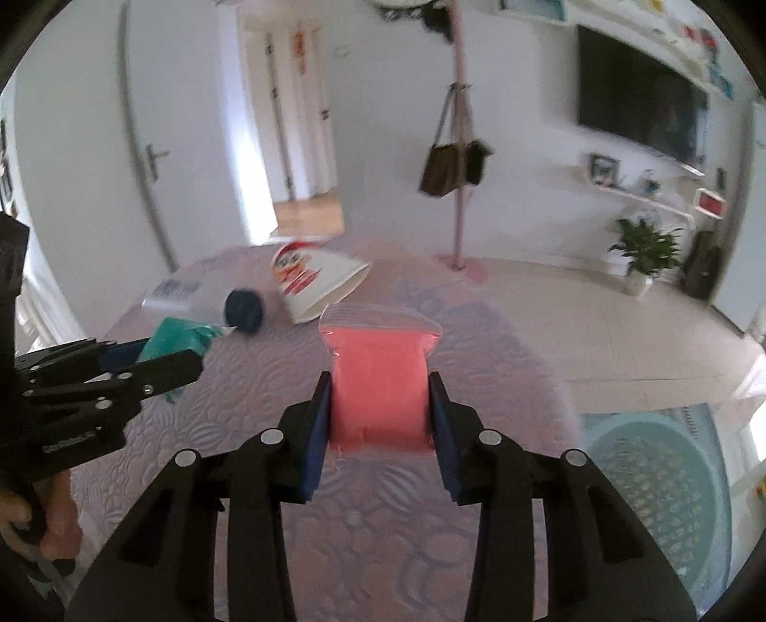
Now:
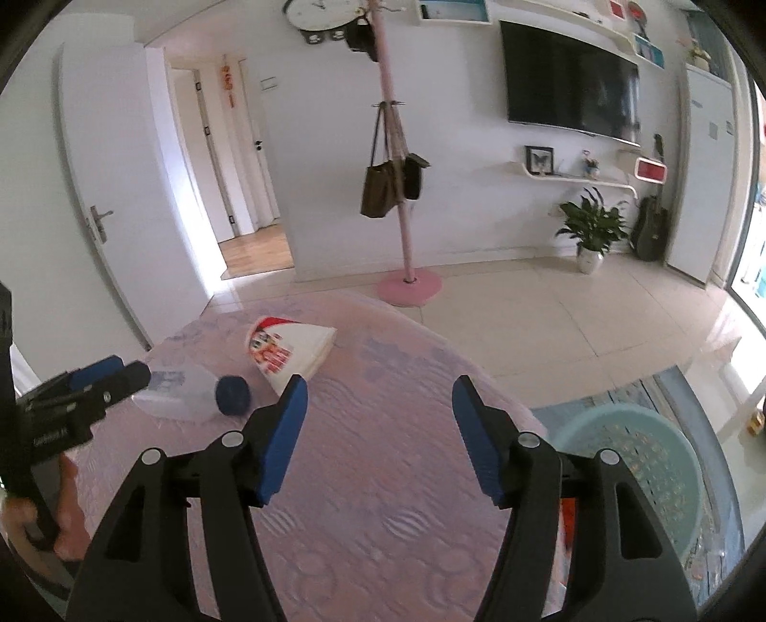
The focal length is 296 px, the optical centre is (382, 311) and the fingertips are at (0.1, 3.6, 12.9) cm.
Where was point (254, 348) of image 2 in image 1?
[279, 268]
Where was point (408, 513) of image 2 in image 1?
[403, 473]
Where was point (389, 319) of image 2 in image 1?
[431, 268]
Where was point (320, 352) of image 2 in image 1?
[348, 282]
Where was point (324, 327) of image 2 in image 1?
[359, 261]
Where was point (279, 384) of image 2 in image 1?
[297, 309]
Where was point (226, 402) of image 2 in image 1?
[234, 315]
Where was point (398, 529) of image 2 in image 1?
[386, 491]
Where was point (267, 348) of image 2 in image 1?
[292, 268]
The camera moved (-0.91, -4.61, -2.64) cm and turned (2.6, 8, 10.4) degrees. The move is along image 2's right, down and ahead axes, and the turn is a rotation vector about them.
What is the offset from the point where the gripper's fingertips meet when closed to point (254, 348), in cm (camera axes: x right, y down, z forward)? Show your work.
Match in image 1: (279, 268)
Lens distortion: too large to triangulate
Estimated depth ≈ 27.4 cm
Right of the camera ≈ -12.8 cm
Down from the camera ≈ 3.6 cm
From the fingertips = (right, down, depth) - fingertips = (-12.8, 3.6, 27.4) - (0.1, 3.6, 12.9) = (-12.9, 0.0, 14.5) cm
Between the fingers? no
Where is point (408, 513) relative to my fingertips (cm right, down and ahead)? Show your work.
Match in image 1: (403, 473)
Lens distortion: too large to triangulate
Estimated depth ≈ 17.2 cm
Right of the camera ≈ 1.8 cm
Down from the camera ≈ 14.2 cm
From the fingertips = (right, down, depth) - fingertips = (1.8, 14.2, 17.2) - (0.1, 3.6, 12.9) = (1.7, 10.6, 4.3) cm
Between the fingers? no
